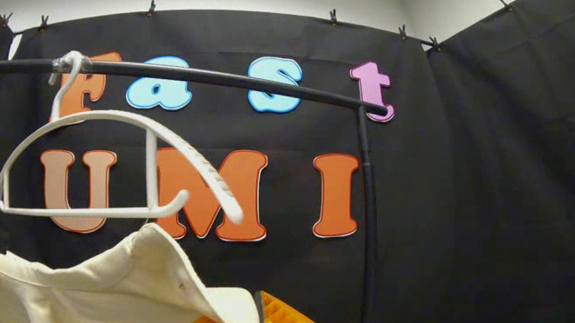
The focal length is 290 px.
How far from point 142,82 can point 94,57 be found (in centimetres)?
28.6

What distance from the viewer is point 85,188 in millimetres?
746

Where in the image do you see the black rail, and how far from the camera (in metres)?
(176, 73), 0.288 metres

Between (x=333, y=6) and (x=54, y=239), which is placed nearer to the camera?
(x=54, y=239)

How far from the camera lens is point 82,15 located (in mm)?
1107

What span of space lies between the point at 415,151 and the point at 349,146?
0.291 metres

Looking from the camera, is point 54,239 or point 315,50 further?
point 315,50

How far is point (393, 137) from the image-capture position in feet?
3.362

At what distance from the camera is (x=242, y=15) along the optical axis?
3.395ft

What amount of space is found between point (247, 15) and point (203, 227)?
0.986 m

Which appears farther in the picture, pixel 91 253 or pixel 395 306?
pixel 395 306

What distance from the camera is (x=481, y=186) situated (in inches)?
36.14

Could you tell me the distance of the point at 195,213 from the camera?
822mm

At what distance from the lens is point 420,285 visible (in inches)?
35.04

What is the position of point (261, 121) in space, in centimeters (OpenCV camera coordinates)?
(-8.9, -15.8, 94.4)

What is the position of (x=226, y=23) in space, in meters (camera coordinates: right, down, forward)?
(-0.234, -0.658, 1.004)

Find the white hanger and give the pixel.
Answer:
[106, 168]

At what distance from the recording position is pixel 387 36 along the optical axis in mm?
1190

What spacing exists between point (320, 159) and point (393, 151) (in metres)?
0.296

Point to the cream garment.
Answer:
(63, 315)
